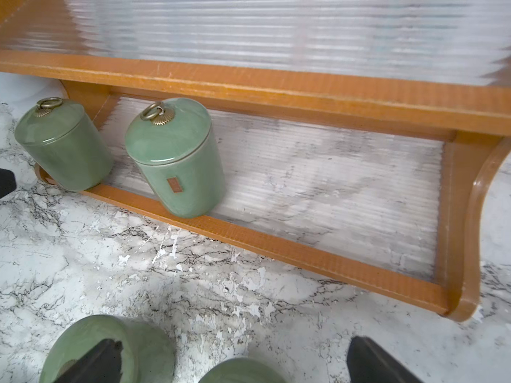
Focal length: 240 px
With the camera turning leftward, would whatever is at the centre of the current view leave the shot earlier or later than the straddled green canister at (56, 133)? earlier
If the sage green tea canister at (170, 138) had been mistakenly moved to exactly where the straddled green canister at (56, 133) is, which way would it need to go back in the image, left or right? right
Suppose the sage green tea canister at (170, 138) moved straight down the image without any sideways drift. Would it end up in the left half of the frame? yes
